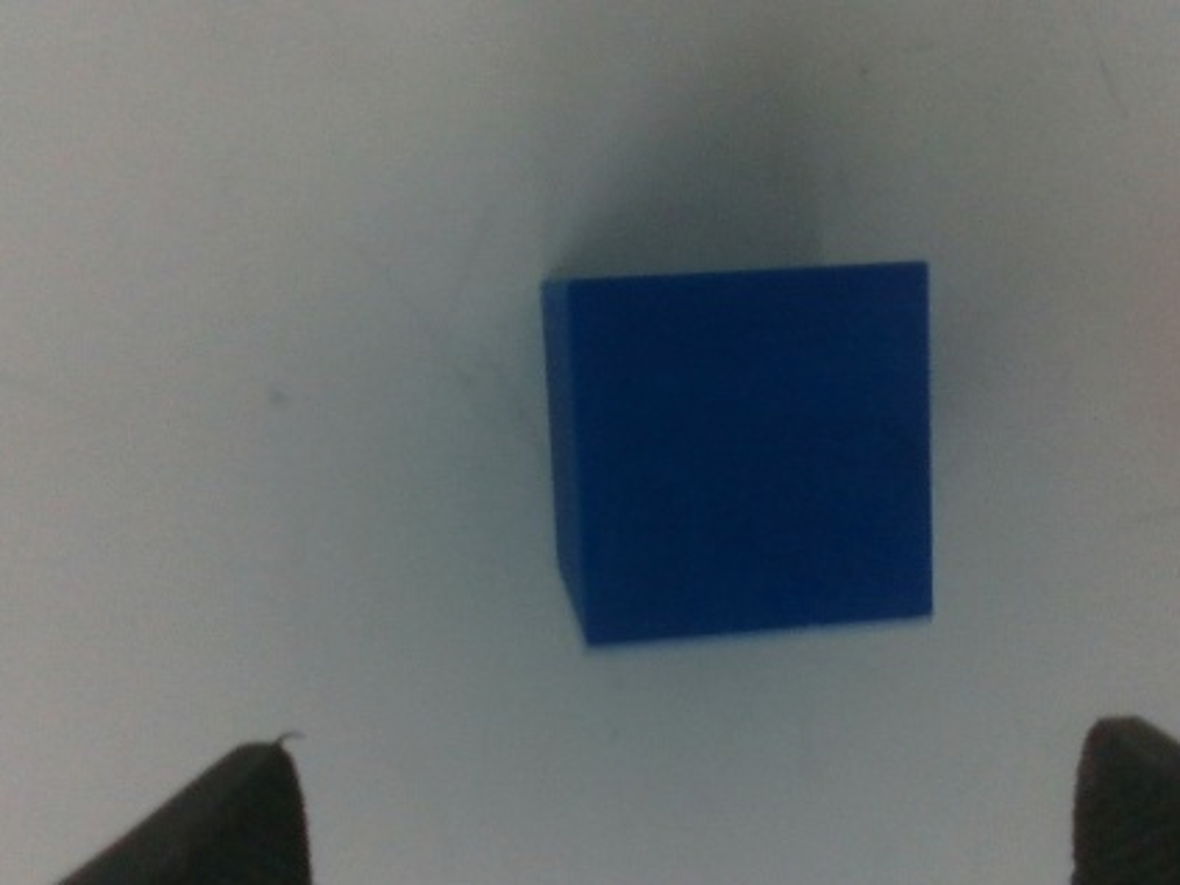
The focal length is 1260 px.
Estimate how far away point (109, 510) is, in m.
0.207
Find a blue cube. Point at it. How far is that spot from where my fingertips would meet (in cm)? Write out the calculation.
Where the fingertips would meet: at (701, 810), depth ~ 11.9 cm
Blue cube: at (738, 379), depth ~ 17.1 cm
Forward = object depth - fingertip depth = 17.1 - 11.9 = 5.2 cm
Right of the fingertips ~ 0.7 cm
Down from the fingertips ~ -4.6 cm
Distance = sqrt(forward**2 + right**2 + down**2) = sqrt(5.2**2 + 0.7**2 + (-4.6)**2) = 7.0 cm
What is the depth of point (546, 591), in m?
0.220
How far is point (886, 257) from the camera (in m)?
0.219
